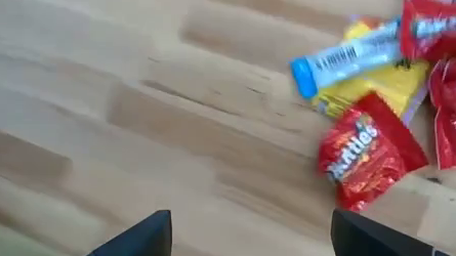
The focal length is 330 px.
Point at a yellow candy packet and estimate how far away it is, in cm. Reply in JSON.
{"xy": [395, 80], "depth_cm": 25.9}
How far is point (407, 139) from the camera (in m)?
0.258
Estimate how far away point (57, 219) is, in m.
0.319
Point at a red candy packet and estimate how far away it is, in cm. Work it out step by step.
Pixel: (369, 152)
Endpoints: (328, 176), (403, 125)
Span in the image = √((403 − 328)² + (176 − 125)²) = 91 px
Real span ≈ 7.0 cm
Depth = focal length × real span / span in the image = 330 × 7.0 / 91 = 25.4 cm
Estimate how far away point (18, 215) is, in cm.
32.6
